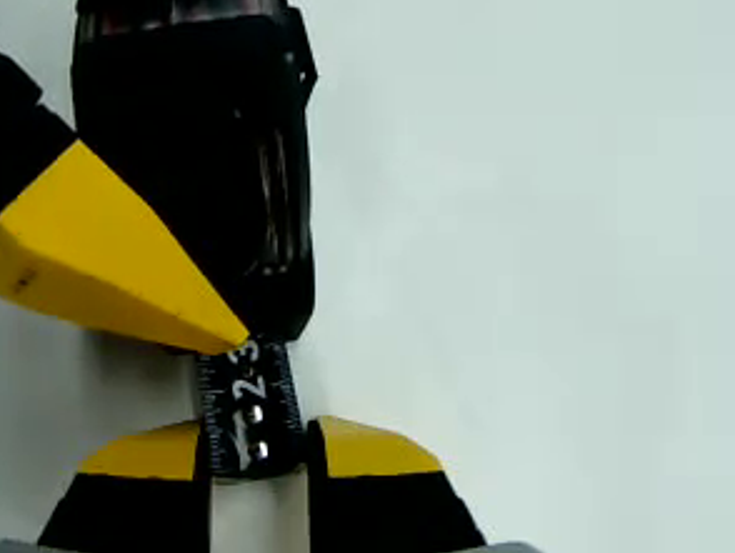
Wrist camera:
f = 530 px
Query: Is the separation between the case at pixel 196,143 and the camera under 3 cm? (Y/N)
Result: N
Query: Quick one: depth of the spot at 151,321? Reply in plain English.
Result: 8.4 cm, roughly.
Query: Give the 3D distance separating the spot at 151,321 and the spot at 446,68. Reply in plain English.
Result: Roughly 14.9 cm in a straight line.
